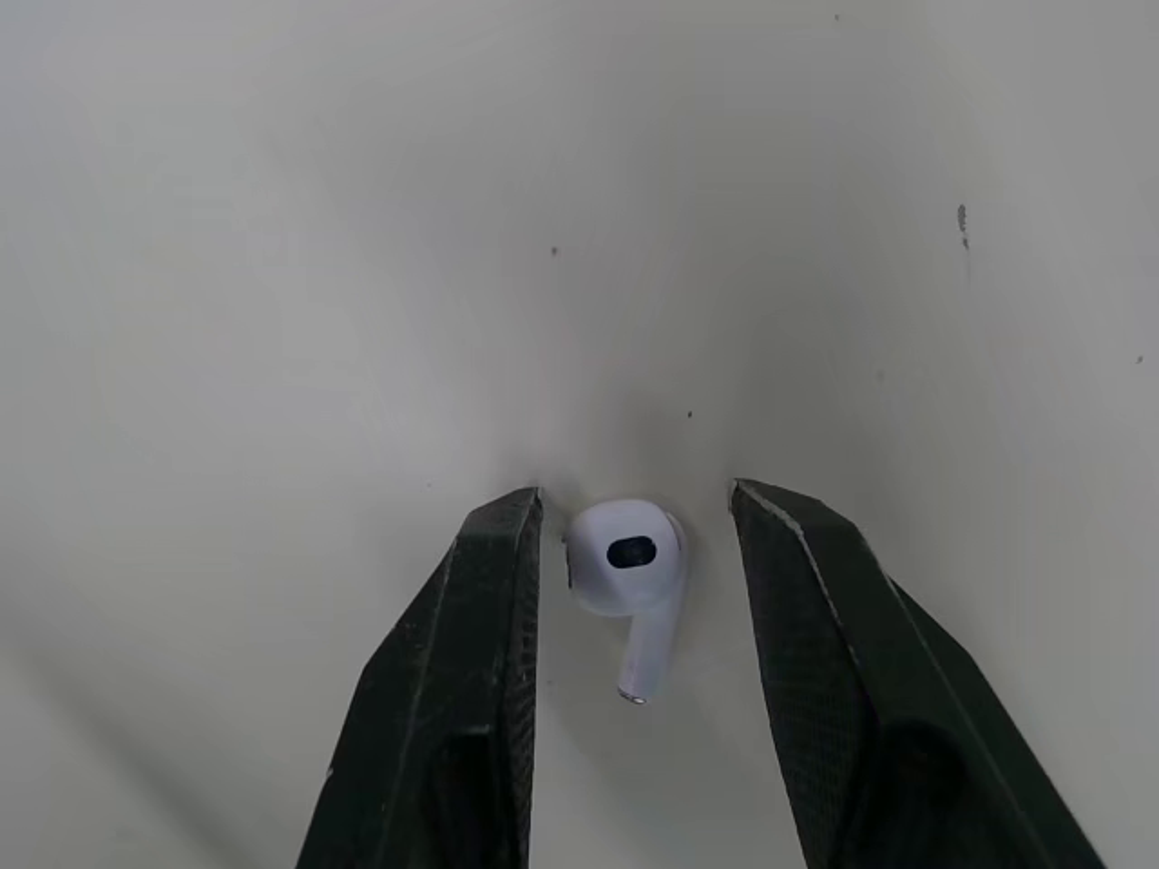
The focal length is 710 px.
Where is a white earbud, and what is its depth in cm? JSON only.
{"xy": [625, 544], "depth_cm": 9.6}
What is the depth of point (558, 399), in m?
0.103
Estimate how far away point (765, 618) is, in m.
0.085
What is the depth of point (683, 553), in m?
0.098
